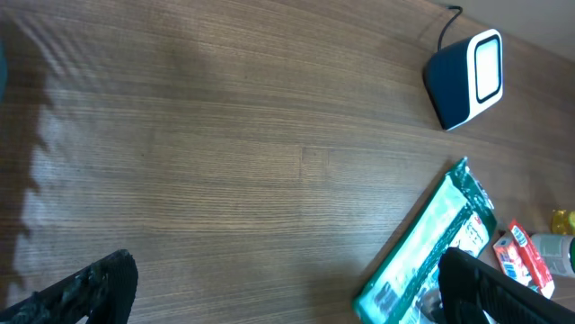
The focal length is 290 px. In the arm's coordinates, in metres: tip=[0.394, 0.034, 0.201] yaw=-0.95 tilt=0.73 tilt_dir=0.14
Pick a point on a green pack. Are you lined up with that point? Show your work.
Green pack: pixel (454, 223)
Spot straight below the gripper: (202, 231)
Error right in the picture ~ 0.355 m
Error up in the picture ~ 0.007 m
Picture right, in the arm's axes = (cos(yaw), sin(yaw)) = (cos(-0.95), sin(-0.95)) = (0.582, -0.813)
Picture up, in the arm's axes = (-sin(yaw), cos(yaw)) = (0.813, 0.582)
Move = error right * picture right + error up * picture up = 0.355 * (0.582, -0.813) + 0.007 * (0.813, 0.582) = (0.212, -0.285) m
Goal = tip + move = (0.394, 0.034) + (0.212, -0.285) = (0.606, -0.251) m
Distance to move = sqrt(0.212**2 + (-0.285)**2) = 0.355 m
Lined up (within 0.02 m)? 0.355 >= 0.02, so no
